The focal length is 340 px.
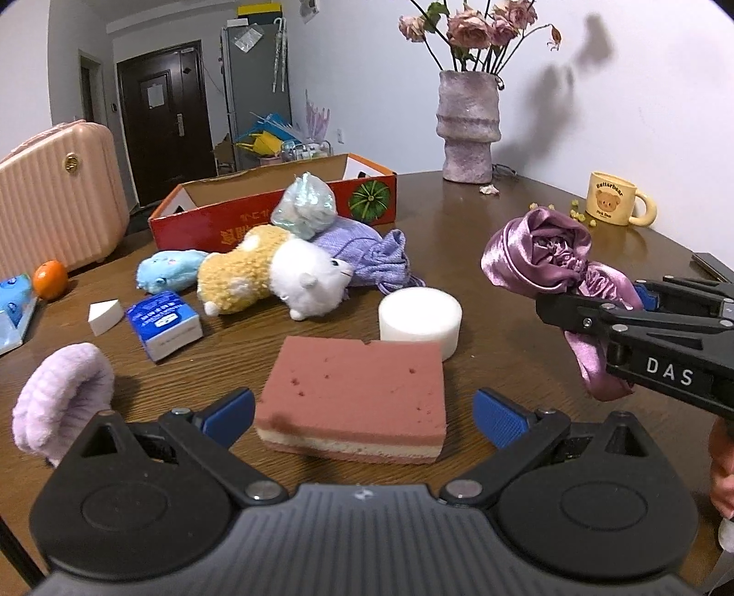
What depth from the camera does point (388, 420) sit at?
0.535 ft

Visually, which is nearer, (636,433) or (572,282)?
(636,433)

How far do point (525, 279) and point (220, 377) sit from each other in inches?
8.41

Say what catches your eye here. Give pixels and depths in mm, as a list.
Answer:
- wooden table (502, 336): 261 mm

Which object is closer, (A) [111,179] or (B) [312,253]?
(B) [312,253]

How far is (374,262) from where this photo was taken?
1.008ft

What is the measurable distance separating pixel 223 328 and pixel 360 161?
1.306 feet

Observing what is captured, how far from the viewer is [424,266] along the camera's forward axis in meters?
0.362

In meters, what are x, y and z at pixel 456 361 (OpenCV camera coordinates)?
(0.066, 0.040, 0.241)

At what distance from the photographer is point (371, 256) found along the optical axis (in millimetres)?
311

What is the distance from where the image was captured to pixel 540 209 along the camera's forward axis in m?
0.153

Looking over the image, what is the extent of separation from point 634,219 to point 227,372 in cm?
66.6

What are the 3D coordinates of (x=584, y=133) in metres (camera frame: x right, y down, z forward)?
(0.468, -0.371, 0.555)

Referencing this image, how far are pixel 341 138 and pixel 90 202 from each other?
1664 millimetres

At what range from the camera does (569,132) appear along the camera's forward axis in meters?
0.588

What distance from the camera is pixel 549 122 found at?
627mm

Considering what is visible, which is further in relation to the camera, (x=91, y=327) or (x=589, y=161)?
(x=589, y=161)

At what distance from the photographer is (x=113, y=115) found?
112.90 inches
